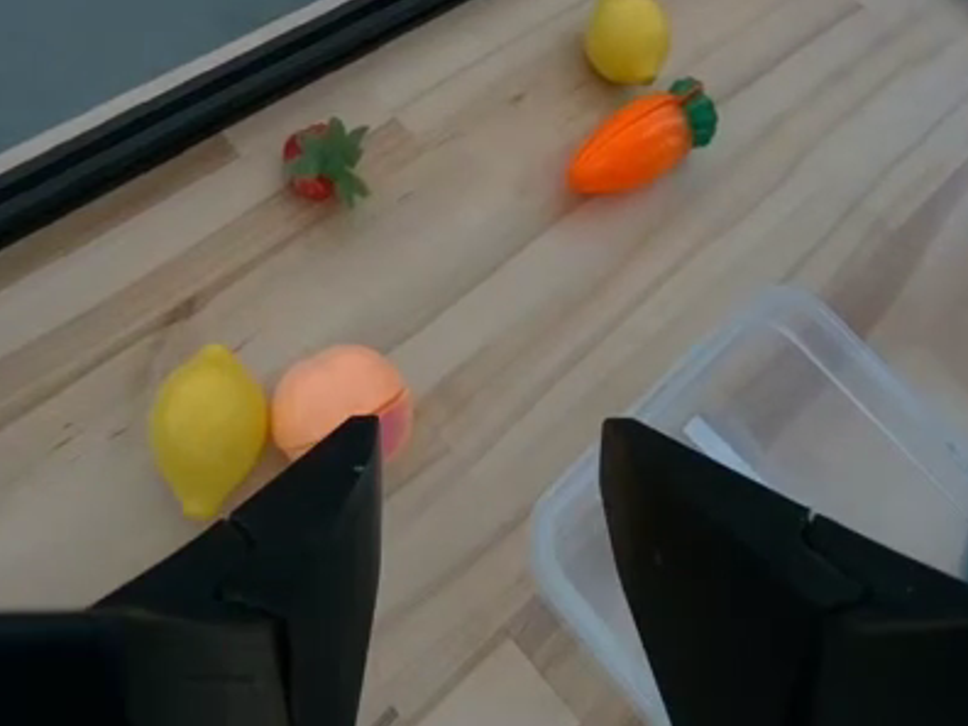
Q: If I nudge the small yellow fruit at <627, 37> horizontally to increase its separation from the gripper, does it move left or right?
A: Right
Q: Counting items across the picture from one side, which side, right or left, should you count from for the yellow lemon to be counted before the small yellow fruit at <627, 37>?
A: Left
Q: If an editor dragged the two together until they overlapped, respecting occlusion by depth, which of the small yellow fruit at <627, 37> or the yellow lemon would get covered?
A: The small yellow fruit
Q: If an outpainting tool extended the scene outward past the strawberry at <326, 157>, away from the orange carrot, which border would grow, right or left?
A: Left
Q: To slide the orange carrot until it touches the strawberry at <326, 157>, which way, left or right, must the orange carrot be pushed as seen in the image?
A: Left
Q: Pushing the yellow lemon rightward: does that bring it nearer the image centre?
A: Yes
